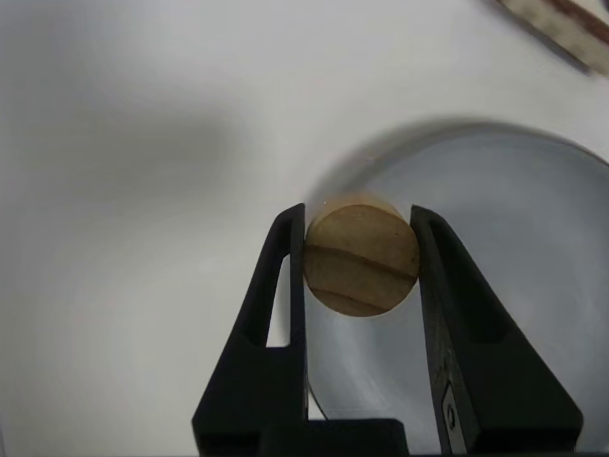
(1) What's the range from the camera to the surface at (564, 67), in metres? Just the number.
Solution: 0.248
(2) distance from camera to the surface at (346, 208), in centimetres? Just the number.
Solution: 11.2
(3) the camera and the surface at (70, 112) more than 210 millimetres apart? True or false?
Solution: true
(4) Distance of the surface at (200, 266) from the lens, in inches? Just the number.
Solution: 10.8
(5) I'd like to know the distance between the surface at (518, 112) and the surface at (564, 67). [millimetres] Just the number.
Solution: 38
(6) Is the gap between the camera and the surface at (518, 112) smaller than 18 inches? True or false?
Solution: true
